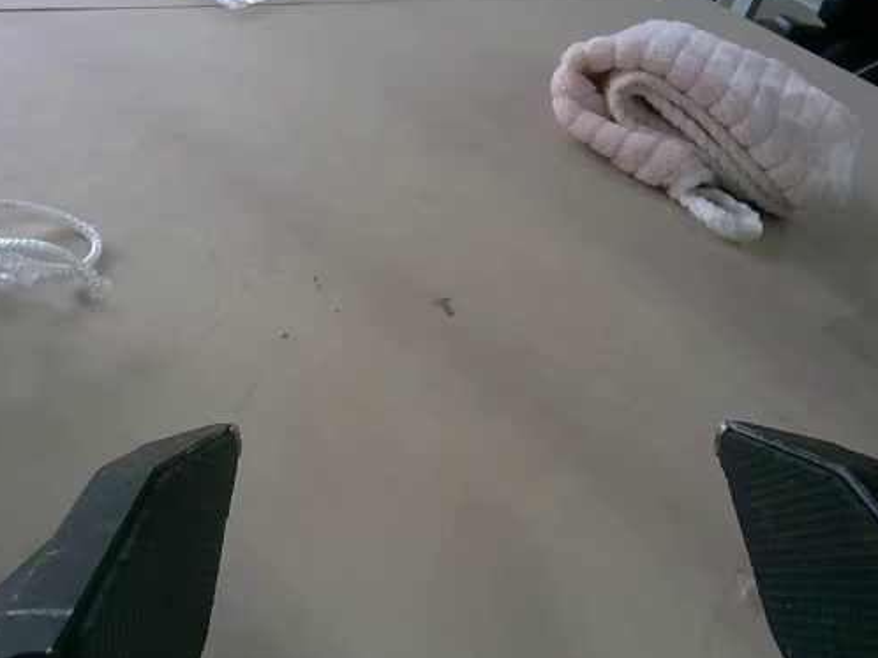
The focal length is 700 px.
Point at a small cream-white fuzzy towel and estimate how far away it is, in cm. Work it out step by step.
Position in the image: (700, 115)
Endpoints: (590, 41), (830, 202)
Size in pixels = √((830 - 590)² + (202 - 41)²) = 289 px
Physical size ≈ 12.0 cm
Depth = focal length × physical size / size in pixels = 700 × 12.0 / 289 = 29.1 cm
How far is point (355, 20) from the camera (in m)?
0.348
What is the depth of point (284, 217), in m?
0.217
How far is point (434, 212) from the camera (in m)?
0.242
